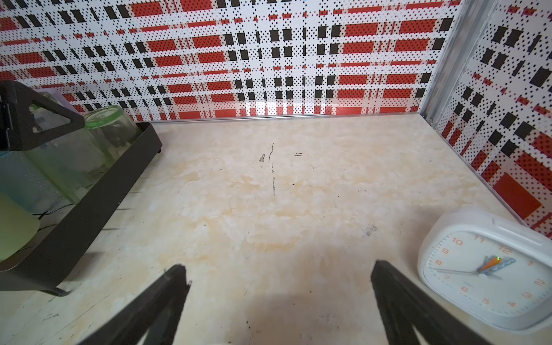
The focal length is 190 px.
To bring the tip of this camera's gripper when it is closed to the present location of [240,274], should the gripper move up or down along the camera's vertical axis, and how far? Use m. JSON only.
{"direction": "down", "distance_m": 0.077}

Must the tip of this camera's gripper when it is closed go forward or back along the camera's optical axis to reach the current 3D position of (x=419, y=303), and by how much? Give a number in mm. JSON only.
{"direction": "back", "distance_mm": 27}

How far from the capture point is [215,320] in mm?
219

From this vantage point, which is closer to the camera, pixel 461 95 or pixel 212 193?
pixel 212 193

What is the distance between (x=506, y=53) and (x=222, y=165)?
1.810 feet

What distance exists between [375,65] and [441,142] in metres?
0.224

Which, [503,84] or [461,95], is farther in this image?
[461,95]

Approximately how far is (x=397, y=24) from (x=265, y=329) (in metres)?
0.572

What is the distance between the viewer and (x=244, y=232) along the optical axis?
0.295 m

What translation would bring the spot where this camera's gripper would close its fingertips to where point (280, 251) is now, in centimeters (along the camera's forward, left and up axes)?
(17.5, -0.3, -5.6)

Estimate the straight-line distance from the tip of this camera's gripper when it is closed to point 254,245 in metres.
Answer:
0.194

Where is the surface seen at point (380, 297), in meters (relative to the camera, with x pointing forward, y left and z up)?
(0.090, -0.048, -0.055)

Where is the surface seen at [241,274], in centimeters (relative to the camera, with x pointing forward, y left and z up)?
(25.2, 4.7, -12.7)

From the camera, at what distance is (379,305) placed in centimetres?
9.1

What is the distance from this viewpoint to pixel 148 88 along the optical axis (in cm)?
56.1

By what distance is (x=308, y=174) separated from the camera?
0.373 metres

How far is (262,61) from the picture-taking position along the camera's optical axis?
1.634ft

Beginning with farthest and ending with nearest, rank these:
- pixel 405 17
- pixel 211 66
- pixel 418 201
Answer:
pixel 211 66, pixel 405 17, pixel 418 201

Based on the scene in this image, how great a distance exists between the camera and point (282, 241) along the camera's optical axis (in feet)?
0.921

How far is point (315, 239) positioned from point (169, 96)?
0.563 meters

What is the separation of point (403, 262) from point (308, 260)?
4.77 inches

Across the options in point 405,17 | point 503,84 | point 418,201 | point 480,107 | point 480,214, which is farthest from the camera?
point 405,17

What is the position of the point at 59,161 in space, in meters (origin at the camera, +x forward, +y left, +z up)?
(0.266, 0.301, 0.011)

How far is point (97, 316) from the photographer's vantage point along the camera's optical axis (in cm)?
22.8

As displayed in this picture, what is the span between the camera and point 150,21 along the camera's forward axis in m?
0.452

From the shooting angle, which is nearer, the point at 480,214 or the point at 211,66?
the point at 480,214

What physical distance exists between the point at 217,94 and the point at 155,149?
0.241 m
